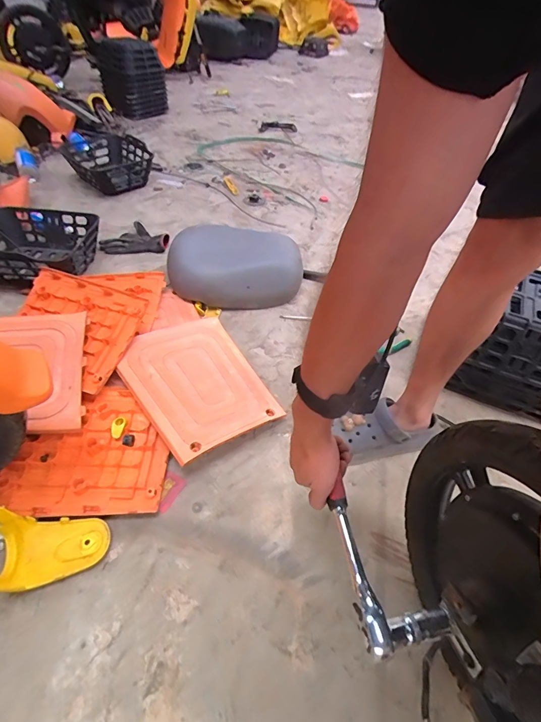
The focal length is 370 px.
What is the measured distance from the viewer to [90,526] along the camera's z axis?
60.8 centimetres

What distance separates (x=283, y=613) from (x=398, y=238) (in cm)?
54.4

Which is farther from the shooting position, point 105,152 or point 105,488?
point 105,152

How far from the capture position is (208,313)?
39.17 inches

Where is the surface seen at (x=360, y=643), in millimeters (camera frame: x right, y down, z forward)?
(128, 400, 527)

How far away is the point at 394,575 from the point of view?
58.9 cm

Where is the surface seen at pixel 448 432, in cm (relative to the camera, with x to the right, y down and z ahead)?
(21.9, 8.8, 45.6)

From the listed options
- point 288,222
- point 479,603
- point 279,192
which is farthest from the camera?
point 279,192

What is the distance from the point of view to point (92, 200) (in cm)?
154.5

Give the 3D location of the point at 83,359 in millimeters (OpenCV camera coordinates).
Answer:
(-379, -3, 755)

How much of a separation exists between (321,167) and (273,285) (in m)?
1.085

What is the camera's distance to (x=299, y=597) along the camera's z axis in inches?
22.10

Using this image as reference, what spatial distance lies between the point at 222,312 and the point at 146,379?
0.320 metres

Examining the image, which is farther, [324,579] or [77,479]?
[77,479]

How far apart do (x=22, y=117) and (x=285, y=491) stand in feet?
6.798

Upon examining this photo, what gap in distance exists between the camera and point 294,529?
0.629 meters

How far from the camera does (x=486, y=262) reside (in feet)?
1.619

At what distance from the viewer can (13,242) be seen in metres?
1.109

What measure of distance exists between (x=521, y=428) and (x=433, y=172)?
284mm

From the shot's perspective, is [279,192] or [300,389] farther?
[279,192]

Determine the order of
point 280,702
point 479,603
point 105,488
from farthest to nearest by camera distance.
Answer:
point 105,488 > point 280,702 > point 479,603

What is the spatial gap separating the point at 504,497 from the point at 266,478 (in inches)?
15.42

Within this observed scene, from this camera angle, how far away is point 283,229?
4.397 feet
